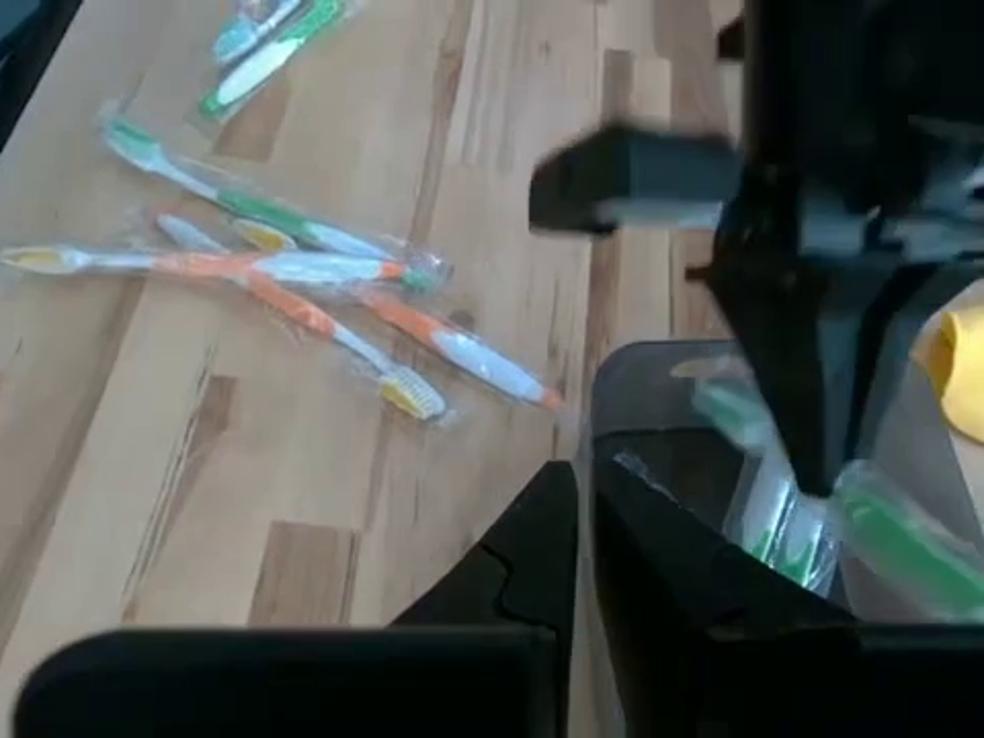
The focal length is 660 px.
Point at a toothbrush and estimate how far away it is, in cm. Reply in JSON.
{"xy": [462, 349], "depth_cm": 32.6}
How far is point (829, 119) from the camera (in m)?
0.163
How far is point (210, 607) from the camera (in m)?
0.269
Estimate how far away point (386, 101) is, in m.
0.387
